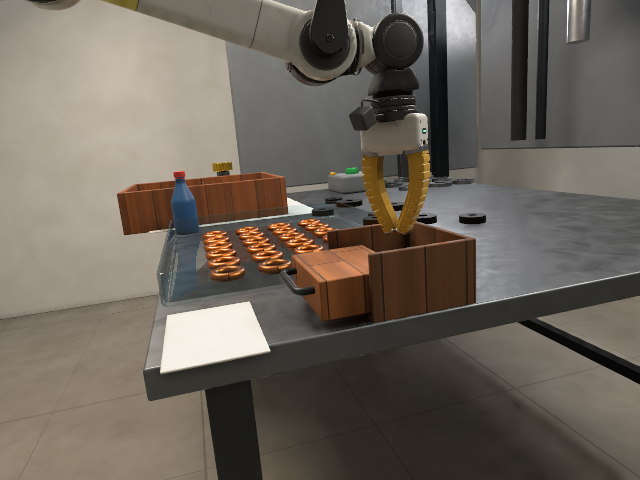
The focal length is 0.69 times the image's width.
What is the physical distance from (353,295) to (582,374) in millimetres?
1706

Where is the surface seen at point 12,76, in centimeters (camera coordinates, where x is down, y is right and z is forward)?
(-103.9, -195.3, 282.3)

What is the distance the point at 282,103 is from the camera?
2.436 m

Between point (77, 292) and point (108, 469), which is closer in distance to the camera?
point (108, 469)

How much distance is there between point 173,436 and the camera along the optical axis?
5.369 ft

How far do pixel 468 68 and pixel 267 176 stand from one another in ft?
5.529

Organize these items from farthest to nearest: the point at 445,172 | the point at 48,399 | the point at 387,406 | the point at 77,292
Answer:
the point at 77,292
the point at 445,172
the point at 48,399
the point at 387,406

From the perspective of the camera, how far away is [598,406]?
1.611 m

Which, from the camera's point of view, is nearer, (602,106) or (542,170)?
(602,106)

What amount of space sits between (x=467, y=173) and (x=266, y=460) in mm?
3108

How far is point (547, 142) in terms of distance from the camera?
83.45 inches

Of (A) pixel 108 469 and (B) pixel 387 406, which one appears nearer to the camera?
(A) pixel 108 469

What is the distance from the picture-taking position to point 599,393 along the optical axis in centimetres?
168.8

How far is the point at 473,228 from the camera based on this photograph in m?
1.067

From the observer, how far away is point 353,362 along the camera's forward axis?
2076 millimetres

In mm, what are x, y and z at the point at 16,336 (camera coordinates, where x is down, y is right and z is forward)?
(594, -1867, 2735)

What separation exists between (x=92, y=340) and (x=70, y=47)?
1.881 meters

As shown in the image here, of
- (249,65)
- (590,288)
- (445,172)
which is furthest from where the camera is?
(445,172)

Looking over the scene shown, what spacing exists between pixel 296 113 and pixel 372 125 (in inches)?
78.11

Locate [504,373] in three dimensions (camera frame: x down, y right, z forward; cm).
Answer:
(56.4, 78.0, 187.9)

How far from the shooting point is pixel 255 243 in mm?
1016

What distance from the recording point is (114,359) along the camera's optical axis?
230.9 centimetres

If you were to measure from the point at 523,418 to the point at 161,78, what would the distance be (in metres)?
2.927
